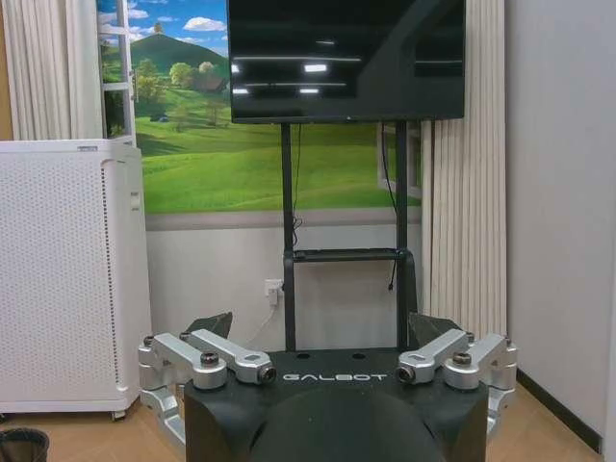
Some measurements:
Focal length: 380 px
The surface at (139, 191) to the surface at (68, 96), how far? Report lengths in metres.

0.585 metres

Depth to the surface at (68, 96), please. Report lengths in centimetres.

167.6 centimetres

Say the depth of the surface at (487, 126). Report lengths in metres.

1.627 metres

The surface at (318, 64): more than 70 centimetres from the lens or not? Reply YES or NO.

YES

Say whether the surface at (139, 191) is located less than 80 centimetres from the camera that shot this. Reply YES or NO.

NO

